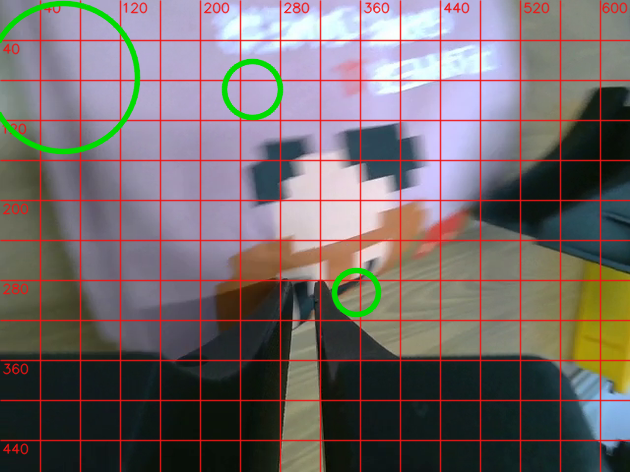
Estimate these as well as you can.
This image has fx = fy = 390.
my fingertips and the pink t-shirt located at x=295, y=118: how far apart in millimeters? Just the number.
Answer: 66
